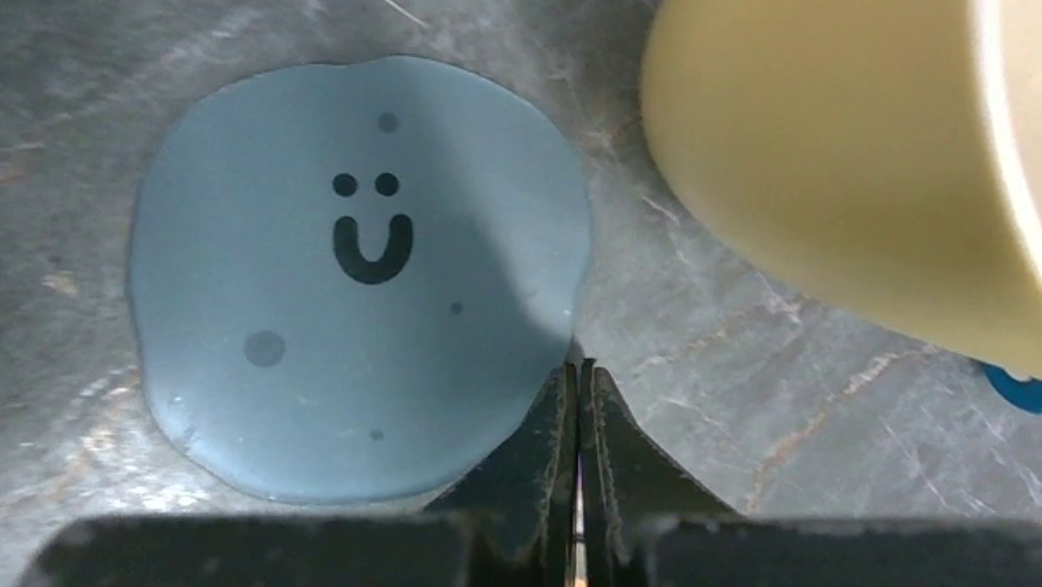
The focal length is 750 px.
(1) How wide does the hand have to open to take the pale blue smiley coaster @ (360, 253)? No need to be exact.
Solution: 8 centimetres
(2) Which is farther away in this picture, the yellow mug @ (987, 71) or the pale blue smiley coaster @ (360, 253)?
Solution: the pale blue smiley coaster
